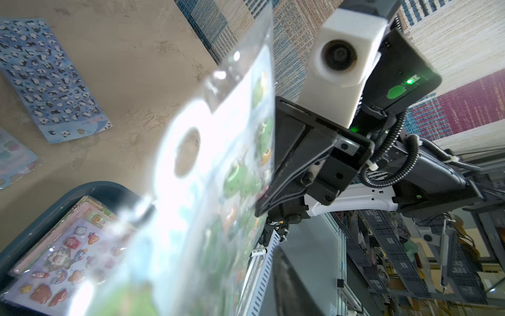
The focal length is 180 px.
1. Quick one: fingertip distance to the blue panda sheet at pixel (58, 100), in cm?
40.0 centimetres
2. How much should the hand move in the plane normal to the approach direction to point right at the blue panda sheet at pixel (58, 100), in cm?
left by 31.6 centimetres; up by 2.7 centimetres
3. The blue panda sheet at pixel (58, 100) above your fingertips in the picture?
yes
